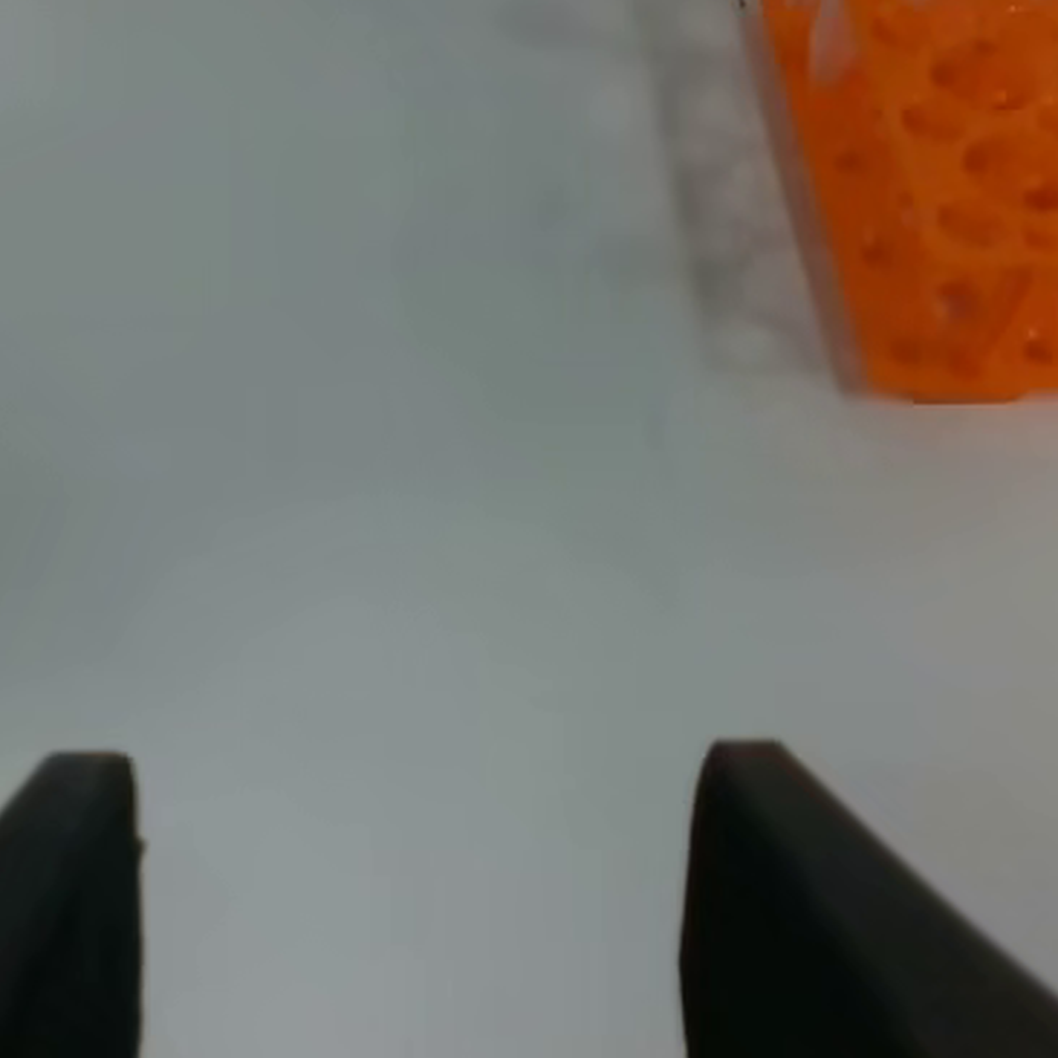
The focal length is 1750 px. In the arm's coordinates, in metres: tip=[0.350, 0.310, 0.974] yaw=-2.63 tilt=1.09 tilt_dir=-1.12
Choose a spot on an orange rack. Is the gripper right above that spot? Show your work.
Orange rack: pixel (1053, 174)
Going straight down, the gripper lands: below the image
Offset right in the image ≈ 0.167 m
Offset up in the image ≈ 0.238 m
Image right, in the arm's axes = (cos(yaw), sin(yaw)) = (cos(-2.63), sin(-2.63)) = (-0.872, -0.490)
Image up, in the arm's axes = (-sin(yaw), cos(yaw)) = (0.490, -0.872)
Move = offset right × image right + offset up × image up = 0.167 × (-0.872, -0.490) + 0.238 × (0.490, -0.872) = (-0.029, -0.289) m
Goal = tip + move = (0.350, 0.310) + (-0.029, -0.289) = (0.321, 0.021) m
Length of the move = √((-0.029)² + (-0.289)²) = 0.290 m
Lined up (within 0.02 m)? 0.290 ≥ 0.02, so no
